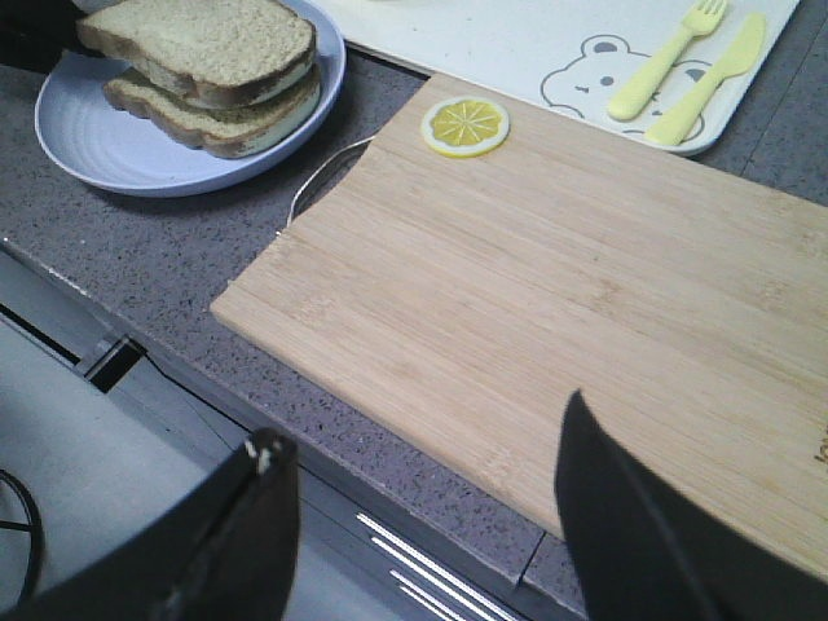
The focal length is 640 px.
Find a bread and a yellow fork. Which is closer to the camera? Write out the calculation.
Bread: at (216, 52), depth ≈ 43.1 cm
Yellow fork: at (705, 25), depth ≈ 47.7 cm
Compare the depths: 43.1 < 47.7
Closer to the camera: bread
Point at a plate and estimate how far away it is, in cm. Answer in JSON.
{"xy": [117, 152], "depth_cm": 46.3}
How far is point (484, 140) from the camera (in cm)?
41.4
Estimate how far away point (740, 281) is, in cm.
34.1
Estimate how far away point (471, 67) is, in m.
0.483
